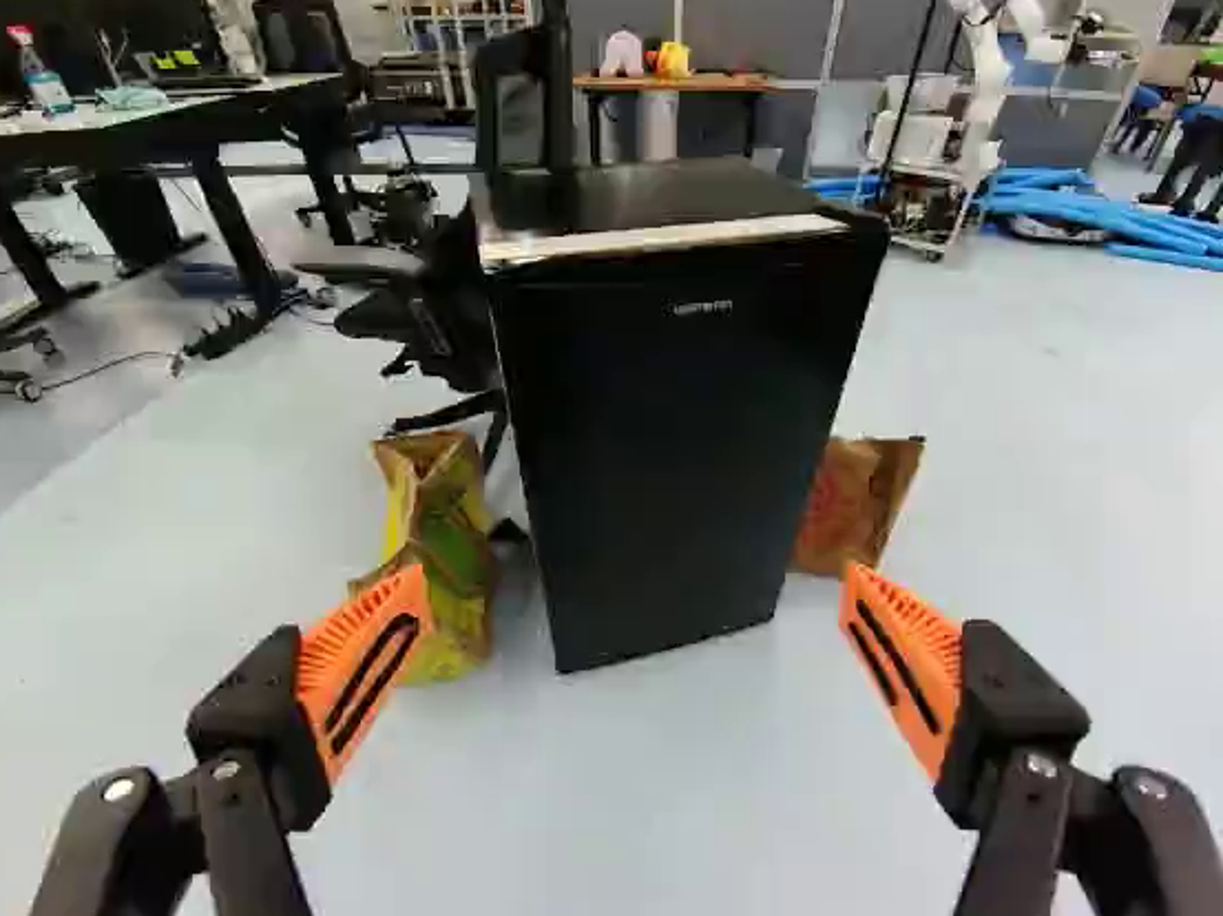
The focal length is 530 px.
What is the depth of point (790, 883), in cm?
79.0
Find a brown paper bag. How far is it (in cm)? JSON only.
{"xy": [865, 474], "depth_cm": 112.9}
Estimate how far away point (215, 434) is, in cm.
163.3
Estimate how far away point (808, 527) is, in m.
1.169
